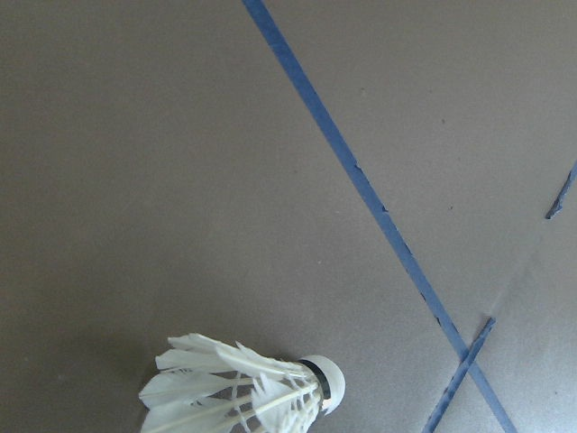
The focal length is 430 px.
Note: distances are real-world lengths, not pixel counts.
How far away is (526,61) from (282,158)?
0.267 metres

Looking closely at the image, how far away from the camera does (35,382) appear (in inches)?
6.03

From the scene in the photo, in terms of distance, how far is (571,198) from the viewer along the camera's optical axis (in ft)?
1.330

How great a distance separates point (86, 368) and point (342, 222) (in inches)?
5.63

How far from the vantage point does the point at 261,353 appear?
0.683 feet

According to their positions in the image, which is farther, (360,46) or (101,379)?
(360,46)

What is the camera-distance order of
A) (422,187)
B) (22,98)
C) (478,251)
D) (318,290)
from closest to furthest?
1. (22,98)
2. (318,290)
3. (422,187)
4. (478,251)

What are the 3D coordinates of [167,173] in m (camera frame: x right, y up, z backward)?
(-0.051, 0.022, -0.181)

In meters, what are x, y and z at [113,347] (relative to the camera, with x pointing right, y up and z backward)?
(-0.070, -0.049, -0.169)

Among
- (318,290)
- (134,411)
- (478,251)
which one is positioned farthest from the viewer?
(478,251)

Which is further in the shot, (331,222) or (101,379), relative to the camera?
(331,222)

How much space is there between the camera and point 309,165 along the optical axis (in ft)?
0.736

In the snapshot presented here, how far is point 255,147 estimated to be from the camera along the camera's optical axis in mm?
206

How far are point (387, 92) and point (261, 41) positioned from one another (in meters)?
0.089

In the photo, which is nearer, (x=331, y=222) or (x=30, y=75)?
(x=30, y=75)

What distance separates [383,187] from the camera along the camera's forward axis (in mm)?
257

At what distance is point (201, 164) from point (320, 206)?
7.1cm

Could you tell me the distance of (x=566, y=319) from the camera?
403 mm

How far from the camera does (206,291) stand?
0.628ft

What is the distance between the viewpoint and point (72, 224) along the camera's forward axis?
160 mm

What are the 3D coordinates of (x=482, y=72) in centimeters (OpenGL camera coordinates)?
(14.5, 11.3, -31.7)

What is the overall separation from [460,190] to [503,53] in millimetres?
124
